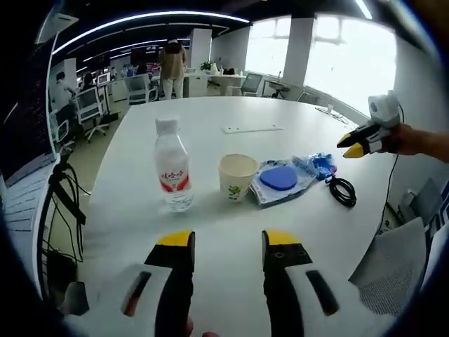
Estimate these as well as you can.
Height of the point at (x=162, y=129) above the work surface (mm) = 164
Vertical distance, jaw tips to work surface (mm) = 123
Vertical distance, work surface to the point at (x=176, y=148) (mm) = 135
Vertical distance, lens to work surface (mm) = 241
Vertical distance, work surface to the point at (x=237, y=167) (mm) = 58
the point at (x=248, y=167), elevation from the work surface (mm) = 64
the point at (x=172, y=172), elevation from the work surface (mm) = 103
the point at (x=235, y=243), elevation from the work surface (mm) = 0
